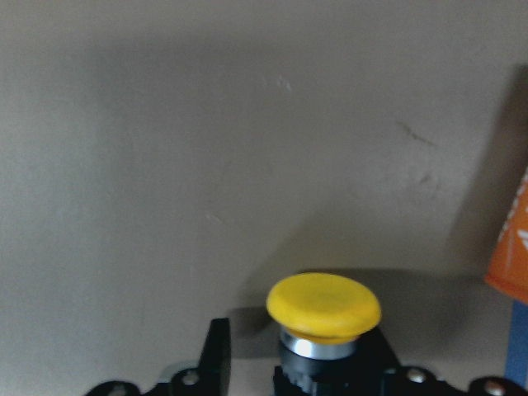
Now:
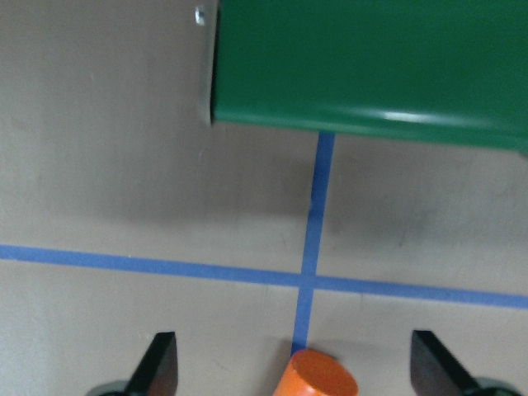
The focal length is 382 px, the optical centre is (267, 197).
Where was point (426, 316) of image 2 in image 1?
out of view
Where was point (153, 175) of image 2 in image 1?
out of view
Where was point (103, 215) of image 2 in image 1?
out of view
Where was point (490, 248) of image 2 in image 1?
out of view
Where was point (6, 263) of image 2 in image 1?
out of view
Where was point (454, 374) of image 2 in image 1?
on the gripper
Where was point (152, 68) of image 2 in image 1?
out of view
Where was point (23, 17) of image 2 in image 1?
out of view
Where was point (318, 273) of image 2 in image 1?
out of view
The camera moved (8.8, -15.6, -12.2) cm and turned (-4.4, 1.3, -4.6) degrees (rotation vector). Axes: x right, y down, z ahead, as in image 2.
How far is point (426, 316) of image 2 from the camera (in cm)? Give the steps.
Same point in image 1: out of view, so can't triangulate
Depth: about 26.2 cm
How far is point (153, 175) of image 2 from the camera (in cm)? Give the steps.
Same point in image 1: out of view, so can't triangulate
Depth: about 23.9 cm
